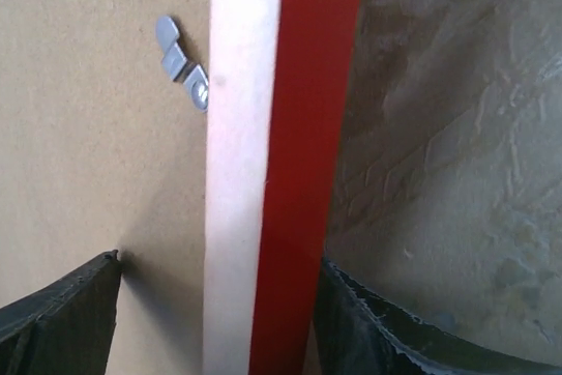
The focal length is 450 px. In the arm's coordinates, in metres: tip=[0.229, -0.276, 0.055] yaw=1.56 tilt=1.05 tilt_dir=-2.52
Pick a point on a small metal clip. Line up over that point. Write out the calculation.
Small metal clip: at (185, 71)
Where the gripper would land: (215, 263)
Offset right in the image ≈ 0.019 m, ignoring height (the point only appears left of the landing spot because of the viewpoint)
Offset up in the image ≈ 0.056 m
Image right, in the arm's axes = (cos(yaw), sin(yaw)) = (cos(1.56), sin(1.56)) = (0.011, 1.000)
Image up, in the arm's axes = (-sin(yaw), cos(yaw)) = (-1.000, 0.011)
Move = offset right * image right + offset up * image up = 0.019 * (0.011, 1.000) + 0.056 * (-1.000, 0.011) = (-0.056, 0.020) m
Target = tip + move = (0.229, -0.276) + (-0.056, 0.020) = (0.173, -0.256) m
Distance to move = sqrt((-0.056)^2 + 0.020^2) = 0.059 m
Lined up before moving (within 0.02 m)? 0.059 >= 0.02, so no
